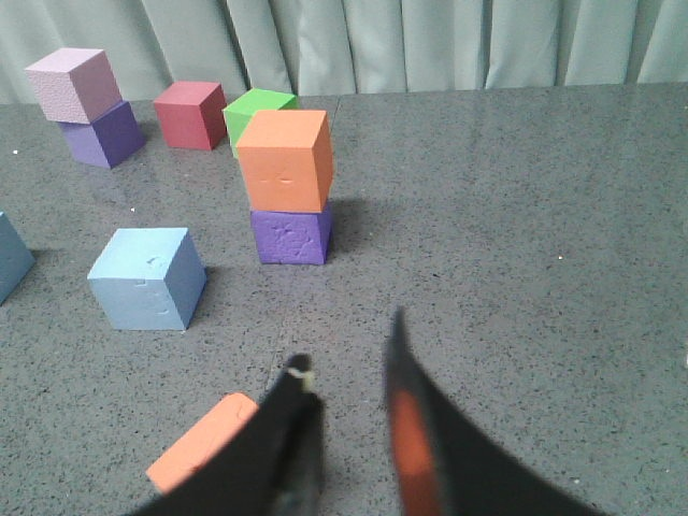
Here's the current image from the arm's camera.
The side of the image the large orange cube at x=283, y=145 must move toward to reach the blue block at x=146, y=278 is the left.
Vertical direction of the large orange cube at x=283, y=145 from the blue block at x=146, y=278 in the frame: up
